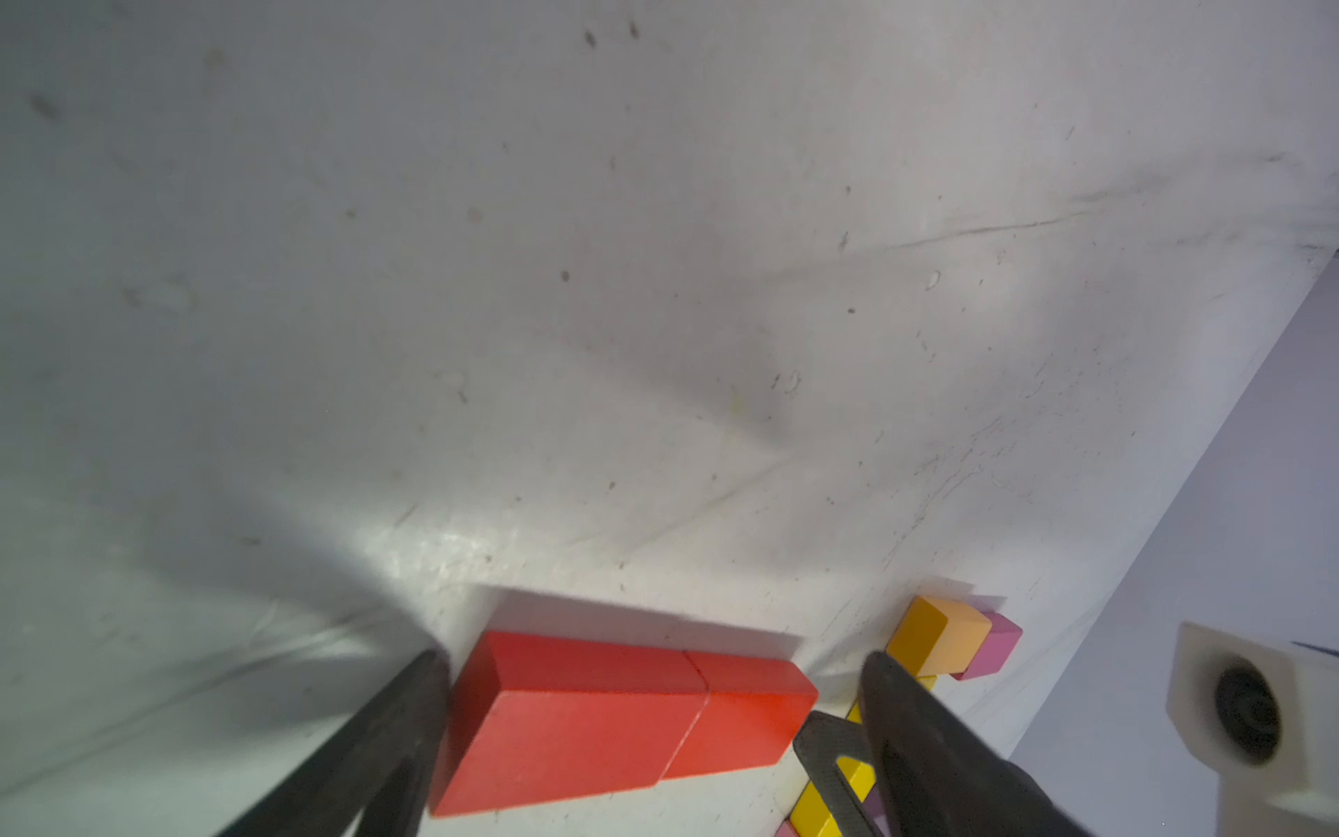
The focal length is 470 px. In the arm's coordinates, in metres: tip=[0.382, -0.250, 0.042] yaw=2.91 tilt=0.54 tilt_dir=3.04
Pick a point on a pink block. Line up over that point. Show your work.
Pink block: at (997, 646)
Where the gripper would land: (609, 600)
Gap right in the picture ≈ 0.217 m
Gap up in the picture ≈ -0.123 m
Picture right, in the arm's axes = (cos(yaw), sin(yaw)) = (cos(2.91), sin(2.91)) = (-0.973, 0.230)
Picture up, in the arm's axes = (-sin(yaw), cos(yaw)) = (-0.230, -0.973)
Move = gap right × picture right + gap up × picture up = 0.217 × (-0.973, 0.230) + (-0.123) × (-0.230, -0.973) = (-0.183, 0.170) m
Target = tip + move = (0.382, -0.250) + (-0.183, 0.170) = (0.199, -0.080) m
Length of the move = √((-0.183)² + 0.170²) = 0.250 m
Lined up to begin with (within 0.02 m)? 0.250 ≥ 0.02, so no
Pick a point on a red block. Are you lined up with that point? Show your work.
Red block: at (760, 702)
Where the gripper would land: (609, 600)
Gap right in the picture ≈ 0.040 m
Gap up in the picture ≈ -0.044 m
Picture right, in the arm's axes = (cos(yaw), sin(yaw)) = (cos(2.91), sin(2.91)) = (-0.973, 0.230)
Picture up, in the arm's axes = (-sin(yaw), cos(yaw)) = (-0.230, -0.973)
Move = gap right × picture right + gap up × picture up = 0.040 × (-0.973, 0.230) + (-0.044) × (-0.230, -0.973) = (-0.029, 0.052) m
Target = tip + move = (0.382, -0.250) + (-0.029, 0.052) = (0.353, -0.198) m
Length of the move = √((-0.029)² + 0.052²) = 0.060 m
Lined up (within 0.02 m)? 0.060 ≥ 0.02, so no
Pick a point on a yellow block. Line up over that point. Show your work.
Yellow block: at (941, 635)
Where the gripper would land: (609, 600)
Gap right in the picture ≈ 0.145 m
Gap up in the picture ≈ -0.076 m
Picture right, in the arm's axes = (cos(yaw), sin(yaw)) = (cos(2.91), sin(2.91)) = (-0.973, 0.230)
Picture up, in the arm's axes = (-sin(yaw), cos(yaw)) = (-0.230, -0.973)
Move = gap right × picture right + gap up × picture up = 0.145 × (-0.973, 0.230) + (-0.076) × (-0.230, -0.973) = (-0.124, 0.107) m
Target = tip + move = (0.382, -0.250) + (-0.124, 0.107) = (0.258, -0.143) m
Length of the move = √((-0.124)² + 0.107²) = 0.164 m
Lined up to begin with (within 0.02 m)? 0.164 ≥ 0.02, so no
